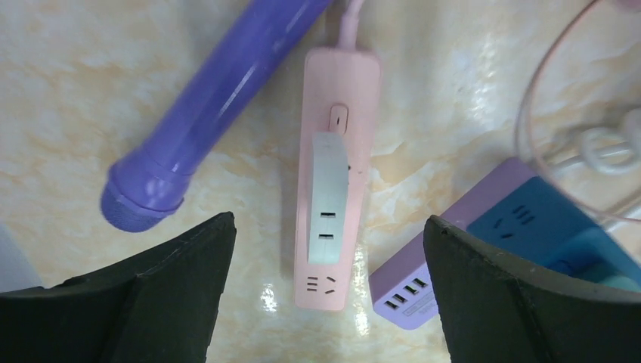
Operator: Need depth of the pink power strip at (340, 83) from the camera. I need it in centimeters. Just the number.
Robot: 18.3
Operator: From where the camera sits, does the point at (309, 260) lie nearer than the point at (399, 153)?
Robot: Yes
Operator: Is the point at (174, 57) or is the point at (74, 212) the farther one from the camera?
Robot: point at (74, 212)
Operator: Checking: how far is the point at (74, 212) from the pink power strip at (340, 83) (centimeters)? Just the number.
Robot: 24.2
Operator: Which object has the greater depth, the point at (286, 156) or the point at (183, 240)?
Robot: point at (286, 156)
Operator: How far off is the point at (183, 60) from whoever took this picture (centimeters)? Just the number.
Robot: 20.6
